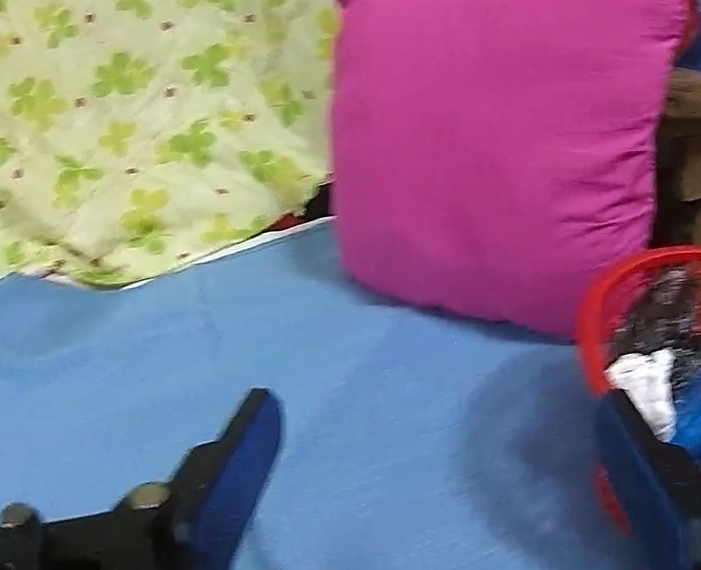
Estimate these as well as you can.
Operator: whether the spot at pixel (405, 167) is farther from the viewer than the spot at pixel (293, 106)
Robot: No
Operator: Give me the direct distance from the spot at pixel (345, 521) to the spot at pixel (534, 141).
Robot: Looks like 12.7 in.
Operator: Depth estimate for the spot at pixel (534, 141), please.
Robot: Close to 14.1 in.
